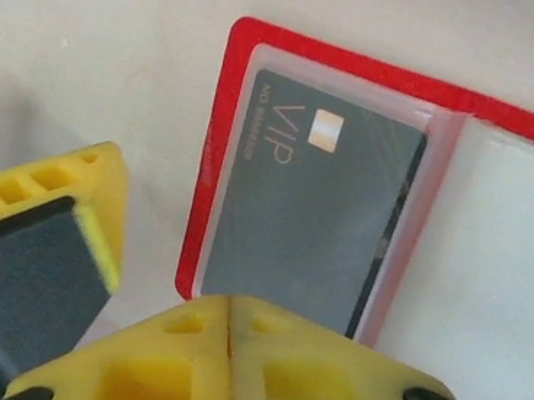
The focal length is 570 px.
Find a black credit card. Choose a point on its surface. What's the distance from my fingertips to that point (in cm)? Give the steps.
Where the fingertips would meet: pixel (228, 323), depth: about 9.4 cm
Black credit card: pixel (325, 166), depth: about 16.5 cm
Ahead = object depth - fingertip depth = 16.5 - 9.4 = 7.1 cm
Right of the fingertips: about 2.9 cm
Down from the fingertips: about -2.0 cm
Distance = sqrt(ahead^2 + right^2 + down^2) = sqrt(7.1^2 + 2.9^2 + (-2.0)^2) = 7.9 cm
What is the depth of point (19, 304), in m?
0.131
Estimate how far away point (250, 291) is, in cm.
18.7
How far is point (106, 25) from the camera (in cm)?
22.9
